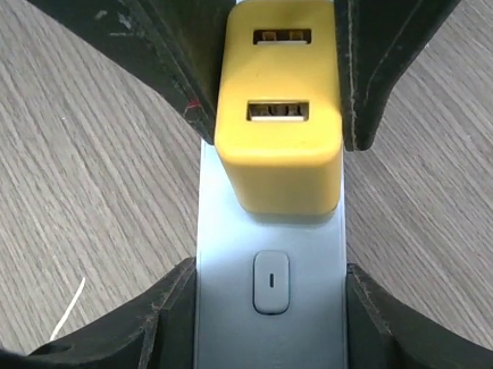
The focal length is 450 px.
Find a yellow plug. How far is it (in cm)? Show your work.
Location: (278, 142)
Edges: (218, 106), (340, 106)
Span in the image = 340 - 218 = 122 px
True span: about 2.4 cm
Depth = focal length * true span / span in the image = 450 * 2.4 / 122 = 8.9 cm
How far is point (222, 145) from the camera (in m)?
0.09
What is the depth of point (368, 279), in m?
0.13
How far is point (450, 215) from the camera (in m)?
0.18
